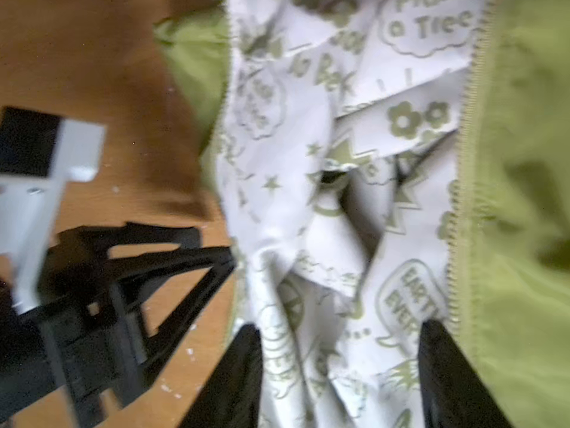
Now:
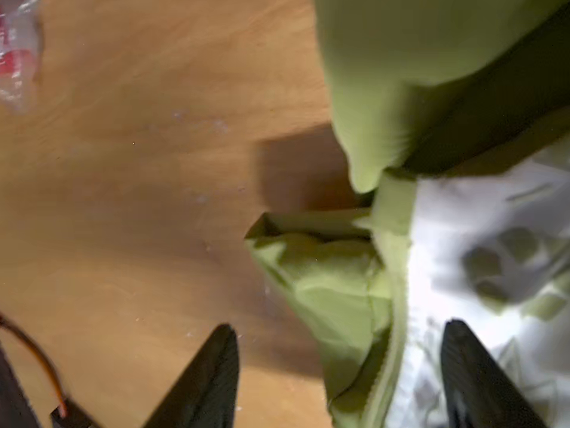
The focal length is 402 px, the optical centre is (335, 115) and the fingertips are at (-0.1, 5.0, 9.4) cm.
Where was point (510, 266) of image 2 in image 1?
out of view
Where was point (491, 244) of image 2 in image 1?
out of view
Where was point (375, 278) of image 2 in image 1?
[219, 22]
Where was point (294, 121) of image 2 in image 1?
out of view
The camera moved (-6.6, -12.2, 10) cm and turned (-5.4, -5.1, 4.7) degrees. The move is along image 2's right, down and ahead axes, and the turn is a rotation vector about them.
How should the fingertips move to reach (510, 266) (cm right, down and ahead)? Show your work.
Same point in image 1: out of view, so can't triangulate
Depth by eye: about 9.3 cm
Right of the camera: about 4.1 cm
Down from the camera: about 3.3 cm
Offset = (right, down, depth) - fingertips = (4.1, 3.3, 9.3) - (-0.1, 5.0, 9.4) = (4.2, -1.7, -0.1) cm
Between the fingers? maybe
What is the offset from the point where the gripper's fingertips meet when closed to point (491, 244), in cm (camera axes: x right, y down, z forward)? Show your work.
Same point in image 1: out of view, so can't triangulate
Depth by eye: about 9.4 cm
Right of the camera: about 3.6 cm
Down from the camera: about 2.8 cm
Offset = (right, down, depth) - fingertips = (3.6, 2.8, 9.4) - (-0.1, 5.0, 9.4) = (3.7, -2.2, 0.0) cm
Between the fingers? no
